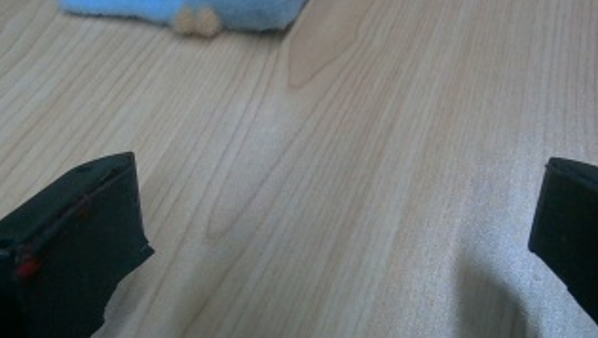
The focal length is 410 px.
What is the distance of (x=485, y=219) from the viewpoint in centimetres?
11.4

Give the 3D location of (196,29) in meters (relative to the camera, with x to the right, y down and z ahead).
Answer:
(-0.040, -0.054, 0.157)

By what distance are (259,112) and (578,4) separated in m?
0.13

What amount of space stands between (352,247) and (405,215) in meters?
0.02

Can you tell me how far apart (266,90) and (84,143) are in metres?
0.06

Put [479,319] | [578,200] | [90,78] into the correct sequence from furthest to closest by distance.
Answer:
[90,78]
[479,319]
[578,200]

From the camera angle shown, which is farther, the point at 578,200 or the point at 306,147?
the point at 306,147

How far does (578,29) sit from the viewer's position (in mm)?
149

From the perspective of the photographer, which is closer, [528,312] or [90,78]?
[528,312]

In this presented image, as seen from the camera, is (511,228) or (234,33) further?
(234,33)

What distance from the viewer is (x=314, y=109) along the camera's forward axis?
13.7 centimetres

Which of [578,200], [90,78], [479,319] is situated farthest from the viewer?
[90,78]

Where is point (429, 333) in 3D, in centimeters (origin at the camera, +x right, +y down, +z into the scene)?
(3.1, 3.9, 10.0)

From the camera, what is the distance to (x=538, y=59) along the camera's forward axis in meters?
0.14

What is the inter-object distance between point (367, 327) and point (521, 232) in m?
0.05

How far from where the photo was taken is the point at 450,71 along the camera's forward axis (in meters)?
0.14

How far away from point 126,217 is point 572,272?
0.285 ft

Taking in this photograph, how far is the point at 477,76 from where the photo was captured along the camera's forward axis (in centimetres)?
14.0

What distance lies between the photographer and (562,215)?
8.0 cm

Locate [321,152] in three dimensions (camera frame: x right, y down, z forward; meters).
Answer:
(0.007, -0.005, 0.128)

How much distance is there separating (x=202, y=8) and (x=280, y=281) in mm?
106

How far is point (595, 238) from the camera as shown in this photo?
0.240 feet

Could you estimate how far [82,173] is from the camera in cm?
7.8
